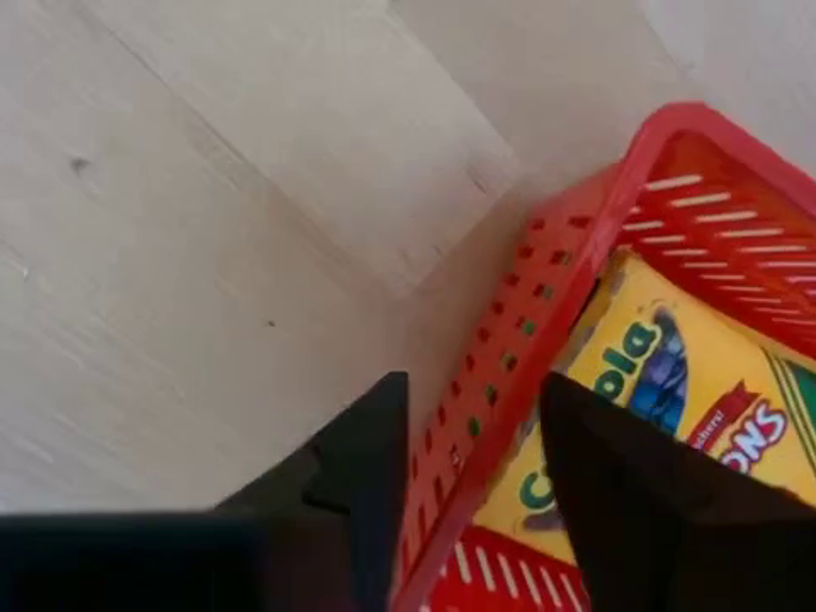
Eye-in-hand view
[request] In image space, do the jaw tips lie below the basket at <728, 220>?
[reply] yep
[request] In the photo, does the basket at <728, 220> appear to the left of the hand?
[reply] nope
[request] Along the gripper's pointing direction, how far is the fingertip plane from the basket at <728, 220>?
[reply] ~0.7 cm
